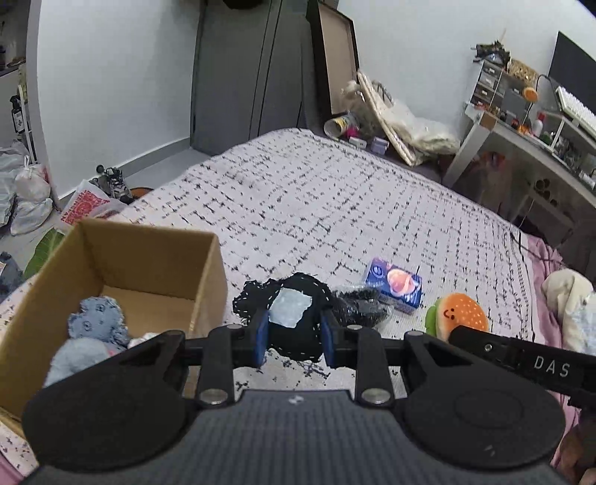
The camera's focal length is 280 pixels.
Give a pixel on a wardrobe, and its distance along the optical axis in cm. (253, 75), 117 cm
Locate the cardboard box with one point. (157, 261)
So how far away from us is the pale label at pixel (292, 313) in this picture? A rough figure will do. 15 cm.
